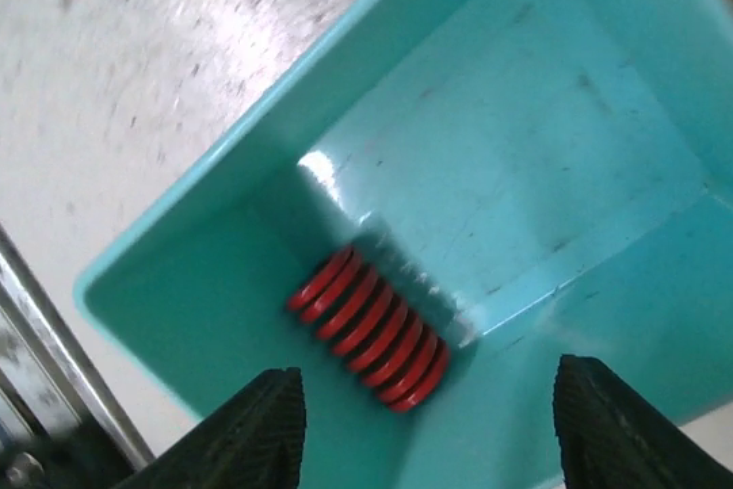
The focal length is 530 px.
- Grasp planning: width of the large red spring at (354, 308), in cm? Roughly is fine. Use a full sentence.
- A grasp on the large red spring at (354, 308) requires a jaw opening of about 3 centimetres.
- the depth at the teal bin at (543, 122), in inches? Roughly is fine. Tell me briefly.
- The depth of the teal bin at (543, 122) is 6 inches.
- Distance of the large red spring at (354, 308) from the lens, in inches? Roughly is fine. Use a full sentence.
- The large red spring at (354, 308) appears at a camera distance of 6 inches.
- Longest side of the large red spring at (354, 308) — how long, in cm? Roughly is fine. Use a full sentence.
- The estimate for the length of the large red spring at (354, 308) is 5 centimetres.
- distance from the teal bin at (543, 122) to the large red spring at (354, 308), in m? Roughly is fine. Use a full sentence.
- The actual distance between the teal bin at (543, 122) and the large red spring at (354, 308) is close to 0.08 metres.
